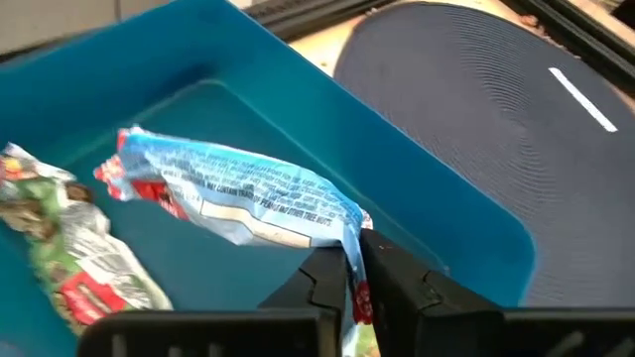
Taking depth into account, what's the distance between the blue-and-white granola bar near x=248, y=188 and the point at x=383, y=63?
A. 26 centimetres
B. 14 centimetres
A. 26 centimetres
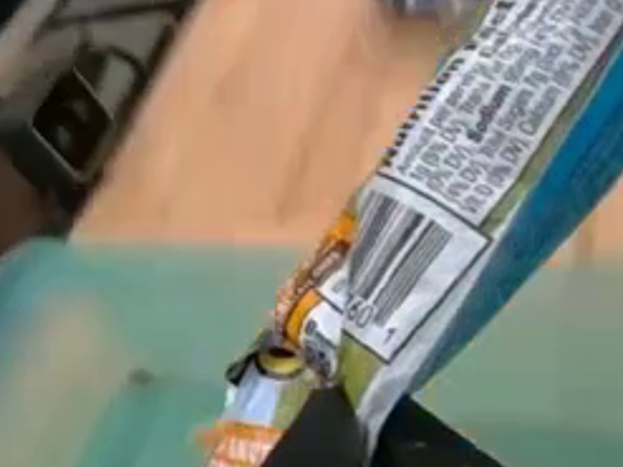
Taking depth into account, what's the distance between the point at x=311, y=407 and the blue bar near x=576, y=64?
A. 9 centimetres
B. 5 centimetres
B. 5 centimetres
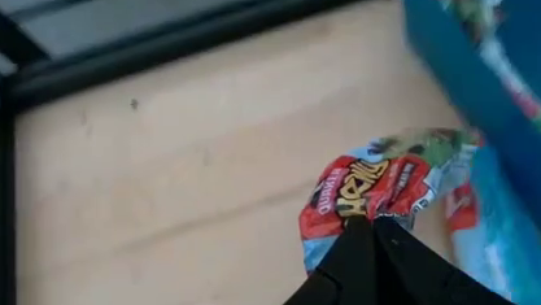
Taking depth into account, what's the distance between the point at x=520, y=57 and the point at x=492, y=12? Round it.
4 centimetres
